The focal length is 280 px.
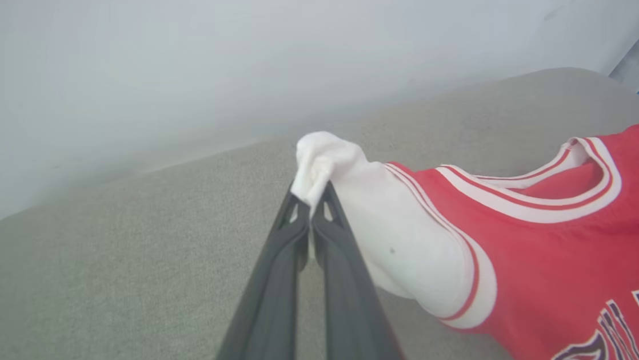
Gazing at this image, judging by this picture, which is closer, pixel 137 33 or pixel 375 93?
pixel 137 33

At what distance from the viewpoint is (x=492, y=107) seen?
422mm

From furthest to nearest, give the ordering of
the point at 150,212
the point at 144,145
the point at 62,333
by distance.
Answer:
the point at 144,145
the point at 150,212
the point at 62,333

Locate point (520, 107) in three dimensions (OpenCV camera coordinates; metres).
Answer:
(0.316, -0.114, 0.421)

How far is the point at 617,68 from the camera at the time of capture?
0.858 metres

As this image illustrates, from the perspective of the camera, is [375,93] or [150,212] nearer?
[150,212]

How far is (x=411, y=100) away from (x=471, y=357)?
1.828 ft

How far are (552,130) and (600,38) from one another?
2.111 ft

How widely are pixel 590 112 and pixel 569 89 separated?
0.069m

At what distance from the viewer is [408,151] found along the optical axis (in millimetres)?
365

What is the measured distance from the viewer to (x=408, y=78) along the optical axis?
0.606 metres

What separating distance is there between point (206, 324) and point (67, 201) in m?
0.269

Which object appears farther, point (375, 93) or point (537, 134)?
point (375, 93)

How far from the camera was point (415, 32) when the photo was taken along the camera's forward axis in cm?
52.1

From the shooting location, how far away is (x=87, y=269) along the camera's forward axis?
28.7cm

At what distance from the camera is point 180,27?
0.393m

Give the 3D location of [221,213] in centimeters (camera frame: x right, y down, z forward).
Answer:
(-11.2, 3.7, 32.1)

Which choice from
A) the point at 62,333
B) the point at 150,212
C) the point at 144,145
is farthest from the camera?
the point at 144,145

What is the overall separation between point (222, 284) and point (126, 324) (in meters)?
0.089

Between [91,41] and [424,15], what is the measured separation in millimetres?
543

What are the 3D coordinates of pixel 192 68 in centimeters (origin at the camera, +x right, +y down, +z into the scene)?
(-20.7, -18.1, 44.5)

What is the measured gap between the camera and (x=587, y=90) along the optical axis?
0.456m

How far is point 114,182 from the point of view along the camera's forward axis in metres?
0.371
